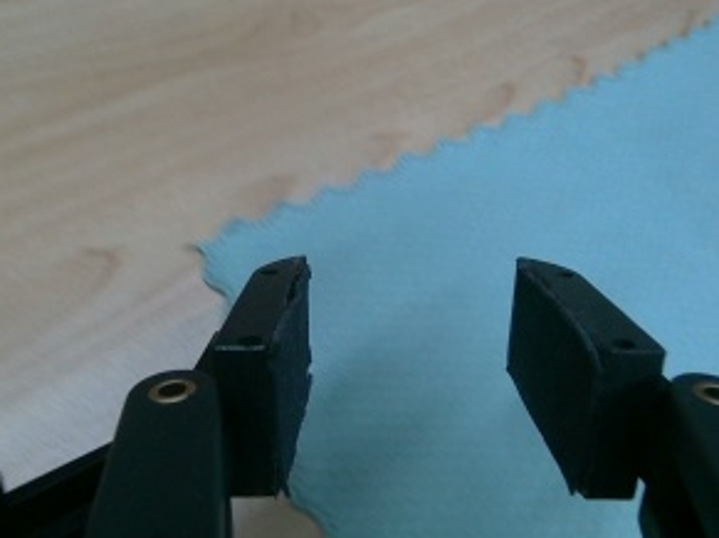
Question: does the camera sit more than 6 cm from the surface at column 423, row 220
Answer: Yes.

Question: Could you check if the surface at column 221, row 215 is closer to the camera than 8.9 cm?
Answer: No.

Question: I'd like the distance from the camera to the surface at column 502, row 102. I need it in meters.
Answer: Approximately 0.17 m.

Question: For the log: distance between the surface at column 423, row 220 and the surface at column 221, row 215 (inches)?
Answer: About 2 in, straight-line.

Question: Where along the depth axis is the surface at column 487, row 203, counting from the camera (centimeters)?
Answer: Depth: 15 cm.

